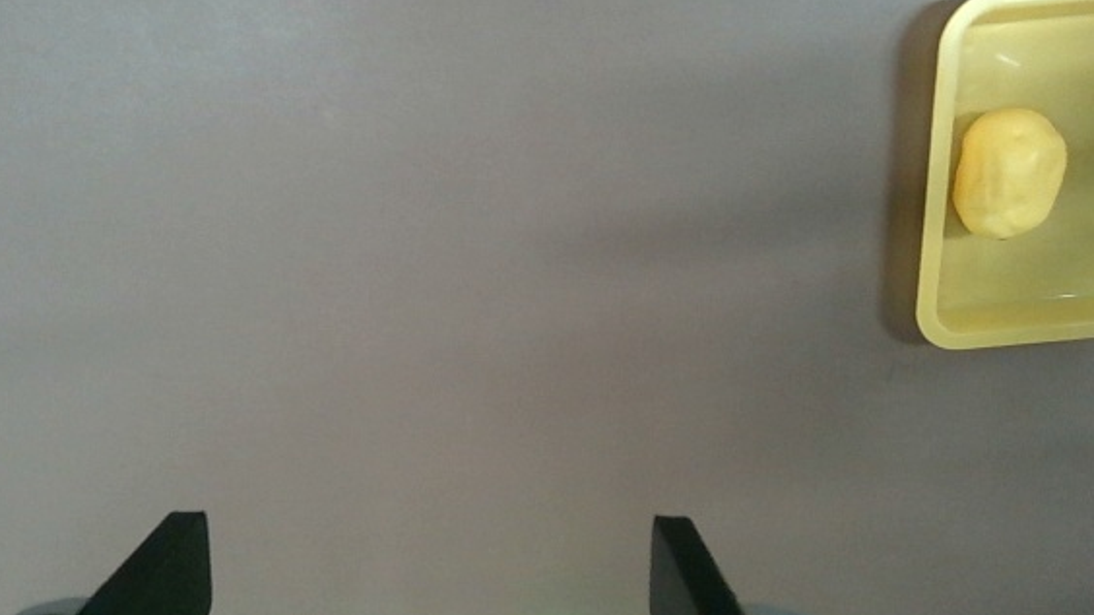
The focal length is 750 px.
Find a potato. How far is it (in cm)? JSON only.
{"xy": [1013, 156], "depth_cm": 51.1}
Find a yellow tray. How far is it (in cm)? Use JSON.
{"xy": [1019, 43], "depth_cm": 53.0}
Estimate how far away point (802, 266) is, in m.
0.581
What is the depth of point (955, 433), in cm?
62.0
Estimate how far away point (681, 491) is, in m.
0.640
